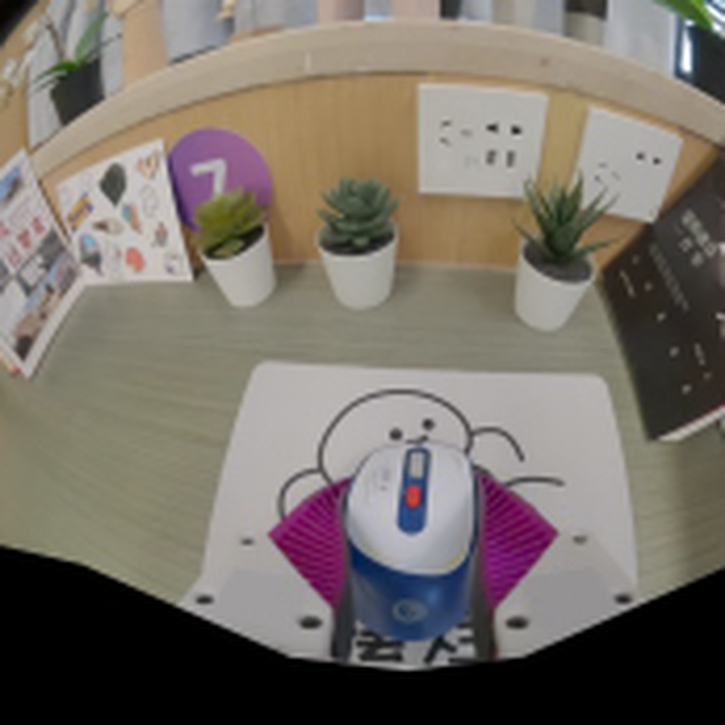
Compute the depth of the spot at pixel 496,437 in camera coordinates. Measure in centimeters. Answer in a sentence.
The distance from the camera to the spot at pixel 496,437 is 21.4 centimeters.

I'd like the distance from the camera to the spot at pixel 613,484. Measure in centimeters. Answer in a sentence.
The depth of the spot at pixel 613,484 is 18.1 centimeters.

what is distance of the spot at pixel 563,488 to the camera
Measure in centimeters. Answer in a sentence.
The depth of the spot at pixel 563,488 is 18.8 centimeters.

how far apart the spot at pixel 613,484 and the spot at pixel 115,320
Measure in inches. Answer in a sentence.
The vector from the spot at pixel 613,484 to the spot at pixel 115,320 has a length of 18.1 inches.

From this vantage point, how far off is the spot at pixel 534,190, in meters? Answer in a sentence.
From where the picture was taken, the spot at pixel 534,190 is about 0.230 meters away.

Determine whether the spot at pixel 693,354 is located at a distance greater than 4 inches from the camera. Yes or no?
yes

